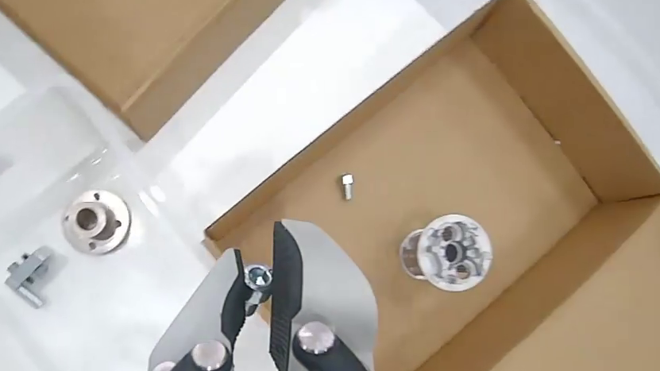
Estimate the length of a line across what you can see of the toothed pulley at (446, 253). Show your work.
Real size: about 5.7 cm
Endpoints: (429, 223), (467, 289)
Apparent size = sqrt((467 - 429)^2 + (289 - 223)^2) = 76 px
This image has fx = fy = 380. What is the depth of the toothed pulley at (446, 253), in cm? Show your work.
Distance from the camera = focal length * real size / apparent size = 380 * 5.7 / 76 = 28.5 cm
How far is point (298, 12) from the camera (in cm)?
34.2
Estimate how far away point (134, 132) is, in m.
0.31
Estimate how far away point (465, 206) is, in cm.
34.5
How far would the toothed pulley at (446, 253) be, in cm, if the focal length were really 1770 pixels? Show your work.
Distance from the camera = focal length * real size / apparent size = 1770 * 5.7 / 76 = 132.8 cm
